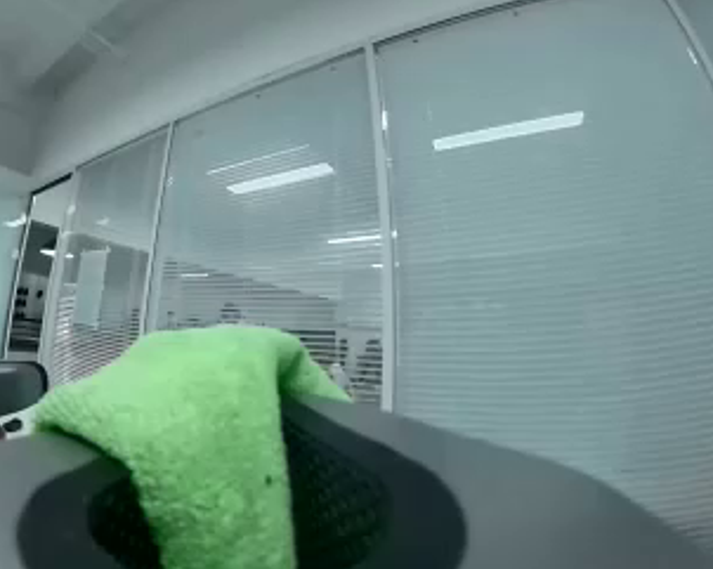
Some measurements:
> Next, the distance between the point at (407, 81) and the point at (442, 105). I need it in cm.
About 16.2 centimetres, straight-line.
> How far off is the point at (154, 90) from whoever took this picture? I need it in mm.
I'd estimate 1642 millimetres.
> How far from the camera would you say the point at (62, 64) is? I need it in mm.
The depth is 1979 millimetres.
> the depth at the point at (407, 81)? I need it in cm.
Maybe 114.1 centimetres.
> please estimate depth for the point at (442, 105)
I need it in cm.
Somewhere near 109.6 centimetres.
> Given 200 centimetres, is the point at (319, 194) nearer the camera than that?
yes
